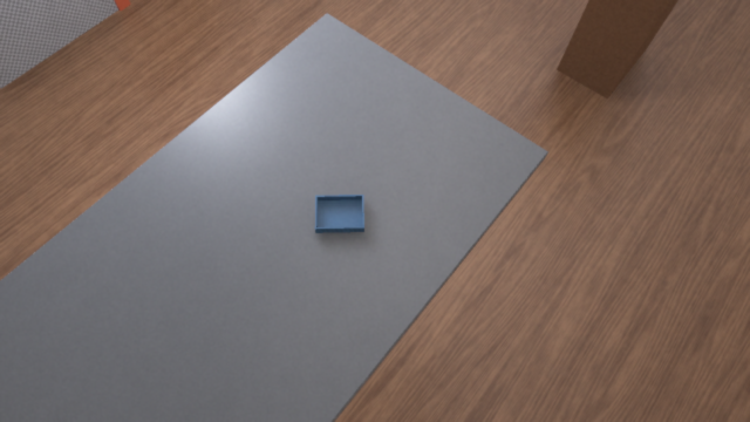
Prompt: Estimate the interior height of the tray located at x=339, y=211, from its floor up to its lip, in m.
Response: 0.015

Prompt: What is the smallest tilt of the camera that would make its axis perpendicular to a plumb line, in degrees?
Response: 63

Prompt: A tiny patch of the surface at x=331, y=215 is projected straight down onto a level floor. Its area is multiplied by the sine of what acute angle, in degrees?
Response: 90

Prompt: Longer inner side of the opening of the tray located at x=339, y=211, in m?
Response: 0.083

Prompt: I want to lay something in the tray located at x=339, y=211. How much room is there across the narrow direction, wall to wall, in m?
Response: 0.063

